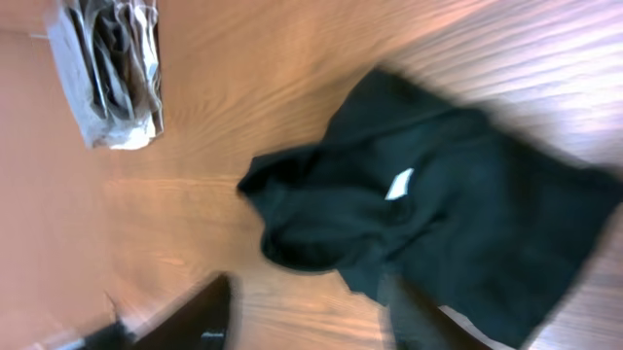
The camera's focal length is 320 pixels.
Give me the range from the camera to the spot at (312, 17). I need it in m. 0.343
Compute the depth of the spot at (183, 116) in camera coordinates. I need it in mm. 553
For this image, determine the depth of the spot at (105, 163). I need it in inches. 34.6
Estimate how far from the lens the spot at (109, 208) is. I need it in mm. 898
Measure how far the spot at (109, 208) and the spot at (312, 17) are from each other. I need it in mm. 843
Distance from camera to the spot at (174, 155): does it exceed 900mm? No
